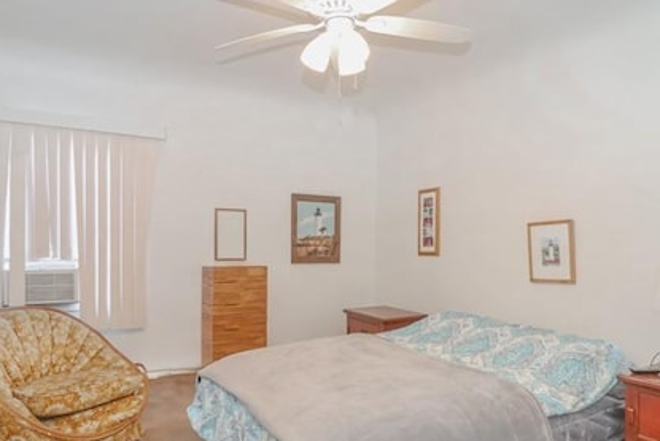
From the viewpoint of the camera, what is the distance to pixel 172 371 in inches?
168

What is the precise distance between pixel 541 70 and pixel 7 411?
12.4ft

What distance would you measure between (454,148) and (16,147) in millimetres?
3434

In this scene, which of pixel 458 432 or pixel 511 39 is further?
pixel 511 39

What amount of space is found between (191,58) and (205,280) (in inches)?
71.7

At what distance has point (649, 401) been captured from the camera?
2166 millimetres

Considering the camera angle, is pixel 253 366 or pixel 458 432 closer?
pixel 458 432

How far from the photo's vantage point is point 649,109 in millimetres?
2873

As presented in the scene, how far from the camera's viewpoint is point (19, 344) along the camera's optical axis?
9.87 ft

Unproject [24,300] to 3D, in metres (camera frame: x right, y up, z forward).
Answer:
(-2.32, -0.61, 3.72)

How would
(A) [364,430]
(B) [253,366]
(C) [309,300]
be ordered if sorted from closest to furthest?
1. (A) [364,430]
2. (B) [253,366]
3. (C) [309,300]

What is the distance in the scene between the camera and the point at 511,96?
3.70 meters

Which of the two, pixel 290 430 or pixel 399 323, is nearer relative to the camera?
pixel 290 430

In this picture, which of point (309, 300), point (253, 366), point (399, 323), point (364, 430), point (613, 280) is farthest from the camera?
point (309, 300)

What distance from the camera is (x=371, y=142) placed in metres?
5.30

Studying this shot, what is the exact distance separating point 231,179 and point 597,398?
339 centimetres

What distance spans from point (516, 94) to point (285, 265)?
253 cm

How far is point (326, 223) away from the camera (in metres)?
5.04

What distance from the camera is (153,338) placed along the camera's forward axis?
4.23 m

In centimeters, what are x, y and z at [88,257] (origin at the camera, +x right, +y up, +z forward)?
(-193, -30, 394)

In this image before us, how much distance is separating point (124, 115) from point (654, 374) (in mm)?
4069

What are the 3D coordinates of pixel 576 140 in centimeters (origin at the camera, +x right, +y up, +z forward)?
(160, 51, 326)

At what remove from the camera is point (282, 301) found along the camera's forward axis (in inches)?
189
